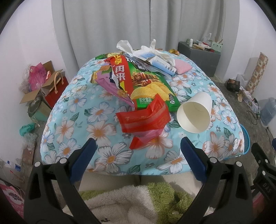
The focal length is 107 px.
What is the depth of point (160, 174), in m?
0.165
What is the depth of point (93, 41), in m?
0.920
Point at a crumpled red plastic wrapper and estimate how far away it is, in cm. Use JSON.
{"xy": [144, 119], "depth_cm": 19.0}
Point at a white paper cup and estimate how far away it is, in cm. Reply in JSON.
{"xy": [196, 114], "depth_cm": 20.6}
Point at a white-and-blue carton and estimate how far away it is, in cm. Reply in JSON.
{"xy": [159, 63], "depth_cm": 28.7}
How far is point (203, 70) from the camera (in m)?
1.178
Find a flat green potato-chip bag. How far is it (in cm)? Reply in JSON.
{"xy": [151, 87], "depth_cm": 23.0}
